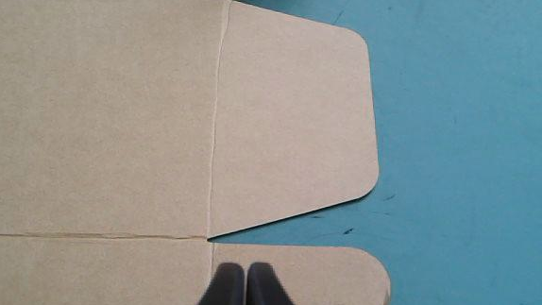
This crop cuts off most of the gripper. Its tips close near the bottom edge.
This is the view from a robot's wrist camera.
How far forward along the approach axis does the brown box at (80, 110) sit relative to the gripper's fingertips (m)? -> ~0.189 m
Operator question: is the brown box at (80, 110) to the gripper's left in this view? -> yes
